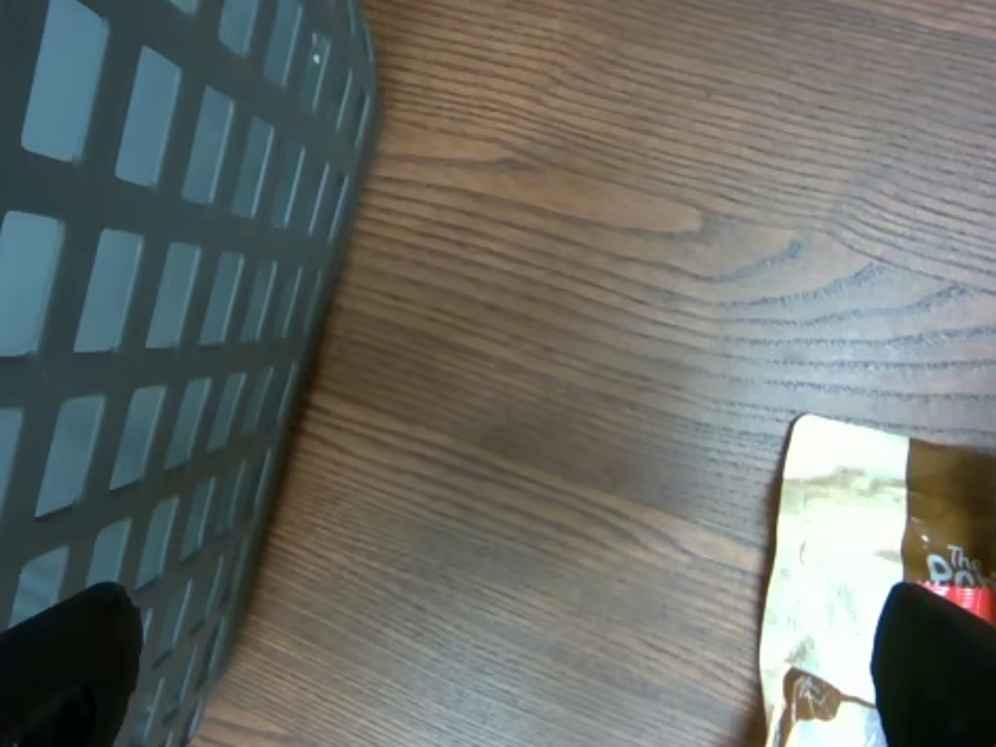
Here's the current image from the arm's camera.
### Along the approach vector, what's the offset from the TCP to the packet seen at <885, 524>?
13.4 centimetres

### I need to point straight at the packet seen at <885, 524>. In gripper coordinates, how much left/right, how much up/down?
right: 14.5 centimetres, then down: 8.7 centimetres

